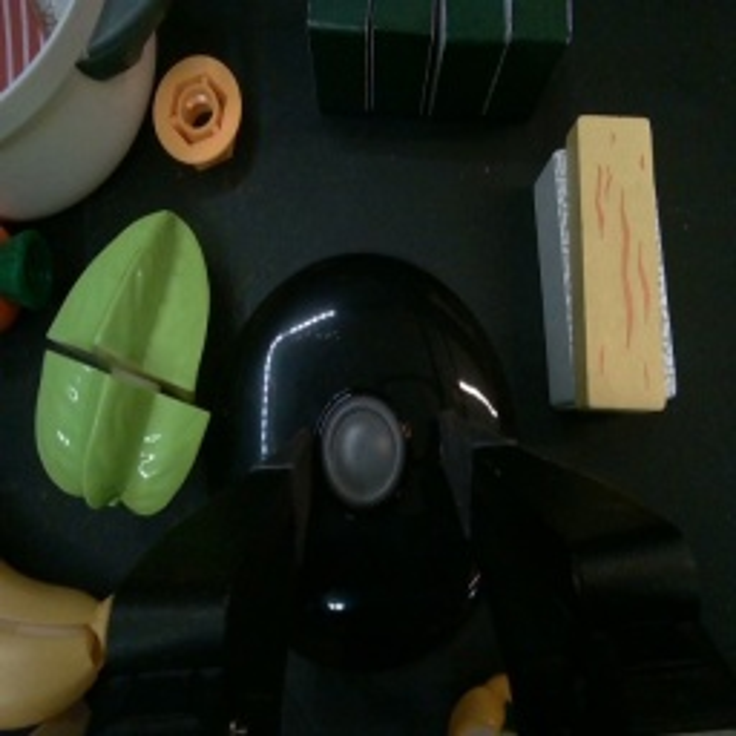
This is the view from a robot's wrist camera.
From the camera's viewpoint, the farther of the spot at (171, 438) and the spot at (217, 332) is the spot at (217, 332).
From the lens, the spot at (194, 441) is about 142 millimetres away.
The spot at (122, 521) appears at a camera distance of 170 millimetres.
From the spot at (79, 510) to the spot at (148, 449) it is 55 millimetres.
The spot at (159, 461) appears at a camera distance of 141 millimetres.
